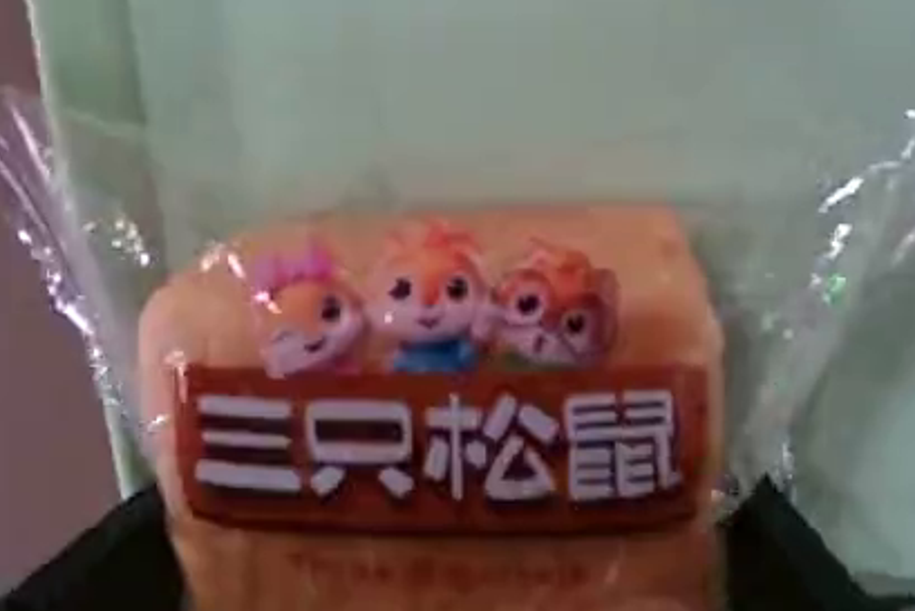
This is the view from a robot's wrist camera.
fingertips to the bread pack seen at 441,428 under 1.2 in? No.
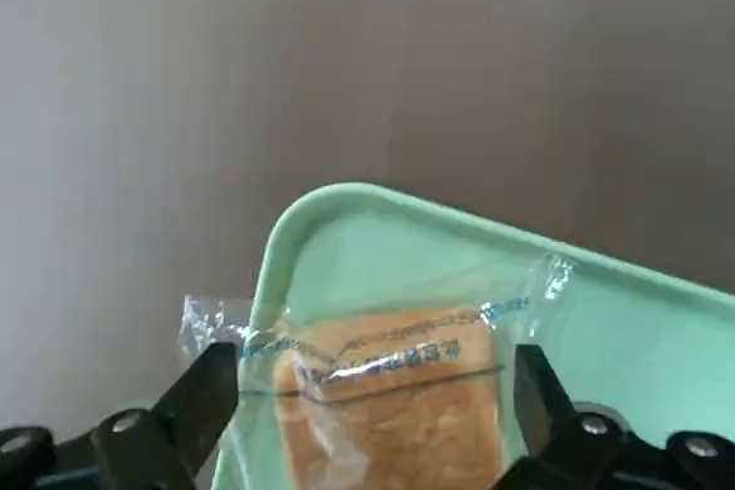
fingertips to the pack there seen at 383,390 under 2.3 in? Yes.
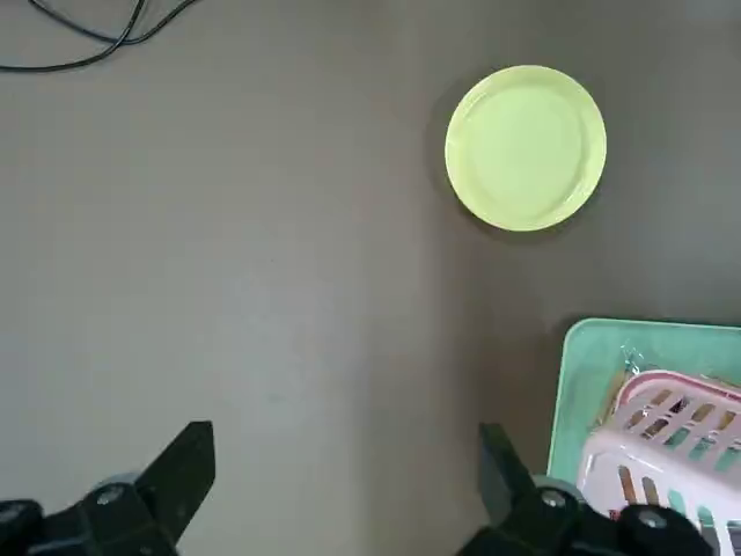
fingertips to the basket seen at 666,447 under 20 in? Yes.
